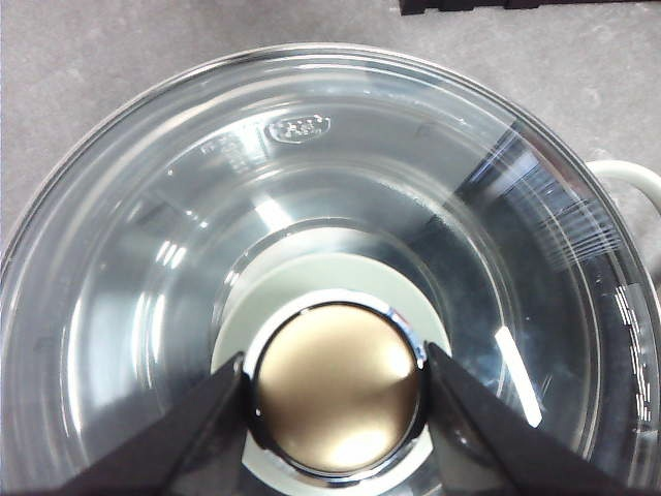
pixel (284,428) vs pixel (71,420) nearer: pixel (284,428)
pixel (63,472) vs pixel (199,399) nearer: pixel (199,399)
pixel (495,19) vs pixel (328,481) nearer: pixel (328,481)
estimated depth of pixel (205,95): 0.17 metres
